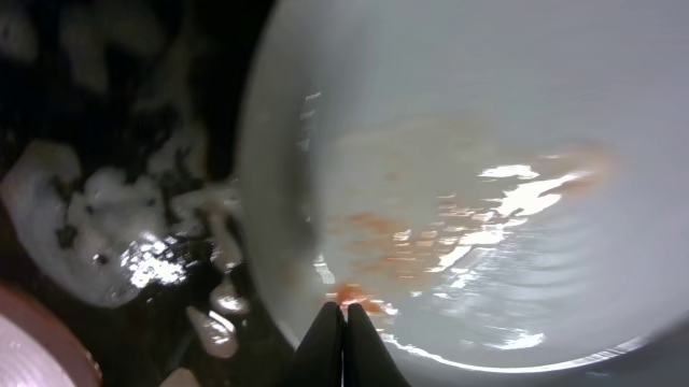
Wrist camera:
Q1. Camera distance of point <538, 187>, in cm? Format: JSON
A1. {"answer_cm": 12.7}

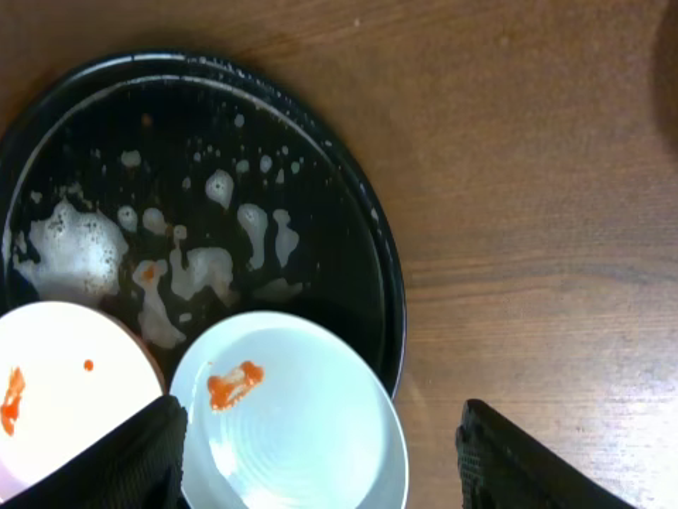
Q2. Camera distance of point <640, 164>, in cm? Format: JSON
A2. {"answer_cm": 26.7}

